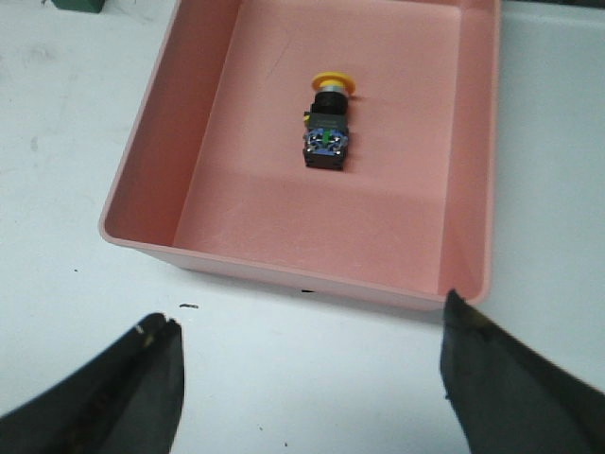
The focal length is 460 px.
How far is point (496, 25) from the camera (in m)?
0.330
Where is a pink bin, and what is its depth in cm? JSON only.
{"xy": [215, 193], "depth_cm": 39.8}
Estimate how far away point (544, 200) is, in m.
0.383
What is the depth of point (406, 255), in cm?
37.1
